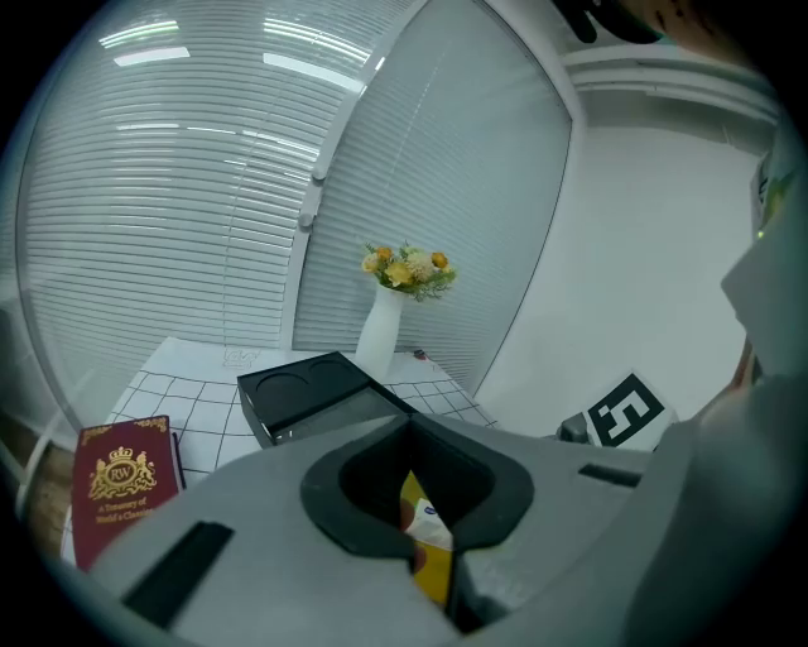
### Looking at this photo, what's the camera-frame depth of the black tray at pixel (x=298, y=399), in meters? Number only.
0.243

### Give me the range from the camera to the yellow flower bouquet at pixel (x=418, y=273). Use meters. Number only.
0.384

